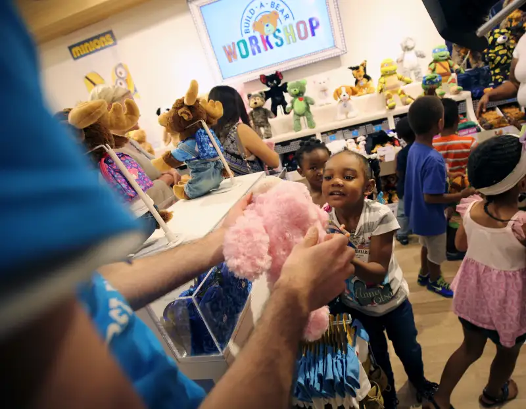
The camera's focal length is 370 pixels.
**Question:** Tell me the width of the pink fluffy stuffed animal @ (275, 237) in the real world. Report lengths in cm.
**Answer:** 24.2

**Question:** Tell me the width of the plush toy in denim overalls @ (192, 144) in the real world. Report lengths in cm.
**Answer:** 27.9

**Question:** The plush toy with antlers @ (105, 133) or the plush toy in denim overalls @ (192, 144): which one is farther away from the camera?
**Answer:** plush toy in denim overalls

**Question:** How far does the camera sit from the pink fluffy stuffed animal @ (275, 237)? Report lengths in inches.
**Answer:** 33.7

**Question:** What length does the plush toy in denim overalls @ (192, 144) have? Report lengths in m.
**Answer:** 0.456

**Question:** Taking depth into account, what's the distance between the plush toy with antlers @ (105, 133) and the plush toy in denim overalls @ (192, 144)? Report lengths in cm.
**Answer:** 43.1

